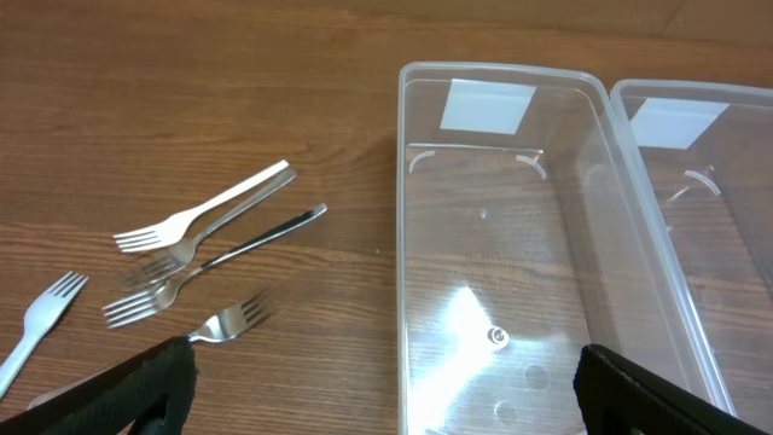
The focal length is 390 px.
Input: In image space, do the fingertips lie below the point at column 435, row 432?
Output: No.
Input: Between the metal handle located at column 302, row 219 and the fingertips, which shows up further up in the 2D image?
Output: The metal handle located at column 302, row 219.
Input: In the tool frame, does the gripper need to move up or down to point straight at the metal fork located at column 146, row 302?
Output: Down.
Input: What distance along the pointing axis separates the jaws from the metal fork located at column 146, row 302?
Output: About 0.19 m.
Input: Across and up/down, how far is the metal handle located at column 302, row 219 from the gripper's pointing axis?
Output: 0.08 m to the left, then 0.09 m down.
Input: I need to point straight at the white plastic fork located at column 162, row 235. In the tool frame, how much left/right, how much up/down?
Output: 0.20 m to the left, then 0.10 m down.
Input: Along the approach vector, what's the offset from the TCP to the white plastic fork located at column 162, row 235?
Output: Approx. 0.24 m.
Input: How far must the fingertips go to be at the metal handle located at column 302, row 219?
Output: Roughly 0.29 m.
